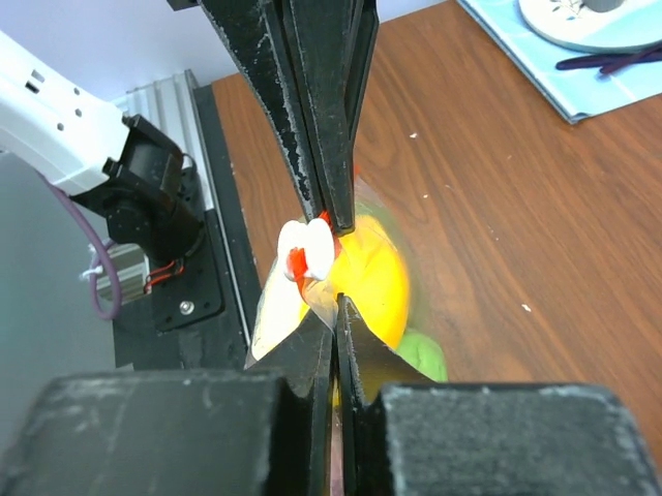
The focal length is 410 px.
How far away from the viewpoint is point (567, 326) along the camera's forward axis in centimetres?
34.8

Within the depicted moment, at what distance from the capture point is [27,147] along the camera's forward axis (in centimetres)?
27.8

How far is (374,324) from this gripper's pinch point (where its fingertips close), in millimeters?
19

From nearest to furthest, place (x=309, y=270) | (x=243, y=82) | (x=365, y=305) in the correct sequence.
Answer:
(x=309, y=270) → (x=365, y=305) → (x=243, y=82)

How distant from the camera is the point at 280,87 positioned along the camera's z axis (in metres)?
0.100

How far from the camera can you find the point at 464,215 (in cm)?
41.4

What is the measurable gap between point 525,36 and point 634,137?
0.195m

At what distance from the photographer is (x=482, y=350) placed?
35.0 cm

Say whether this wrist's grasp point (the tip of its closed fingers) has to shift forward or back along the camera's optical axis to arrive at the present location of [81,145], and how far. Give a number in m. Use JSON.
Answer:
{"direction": "forward", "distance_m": 0.140}

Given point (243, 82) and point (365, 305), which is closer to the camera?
point (365, 305)

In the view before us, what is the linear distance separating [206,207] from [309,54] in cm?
39.7

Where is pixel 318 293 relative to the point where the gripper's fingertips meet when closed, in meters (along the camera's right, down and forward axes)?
(-0.005, -0.006, -0.029)

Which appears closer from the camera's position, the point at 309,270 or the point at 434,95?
the point at 309,270

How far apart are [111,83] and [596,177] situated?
0.633 m

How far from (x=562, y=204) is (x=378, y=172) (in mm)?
192

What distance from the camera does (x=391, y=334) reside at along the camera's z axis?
0.161m

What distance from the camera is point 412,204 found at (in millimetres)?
431

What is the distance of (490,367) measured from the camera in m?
0.342

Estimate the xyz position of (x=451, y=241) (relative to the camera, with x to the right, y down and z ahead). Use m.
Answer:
(0.111, -0.013, 0.403)

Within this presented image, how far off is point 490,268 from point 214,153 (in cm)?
35.8

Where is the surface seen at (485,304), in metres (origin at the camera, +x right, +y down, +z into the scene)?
(0.133, 0.045, 0.368)

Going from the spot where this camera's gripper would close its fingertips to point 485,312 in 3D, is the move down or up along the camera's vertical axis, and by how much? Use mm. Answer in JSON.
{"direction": "down", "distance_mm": 34}

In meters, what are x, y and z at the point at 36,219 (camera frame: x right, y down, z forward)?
(-0.374, -0.043, 0.497)

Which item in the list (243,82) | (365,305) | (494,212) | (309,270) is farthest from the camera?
(243,82)

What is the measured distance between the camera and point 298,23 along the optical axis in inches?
3.60

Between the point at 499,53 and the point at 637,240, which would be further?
the point at 499,53

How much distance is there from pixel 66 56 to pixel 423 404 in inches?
26.48
